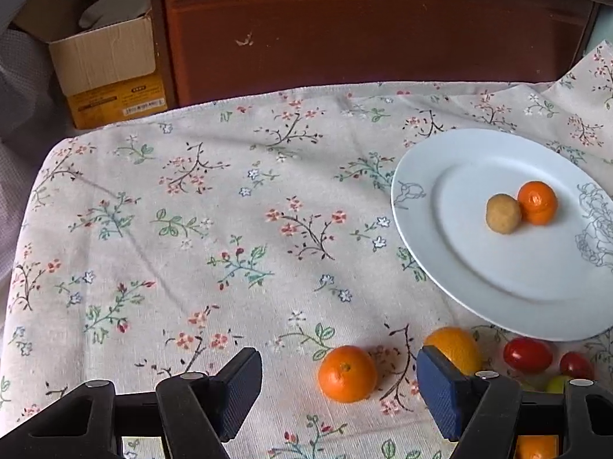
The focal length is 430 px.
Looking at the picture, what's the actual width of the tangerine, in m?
0.03m
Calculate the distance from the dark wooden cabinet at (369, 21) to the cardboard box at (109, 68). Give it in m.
0.29m
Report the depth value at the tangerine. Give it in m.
0.21m
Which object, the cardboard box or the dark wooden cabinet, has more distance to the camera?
the cardboard box
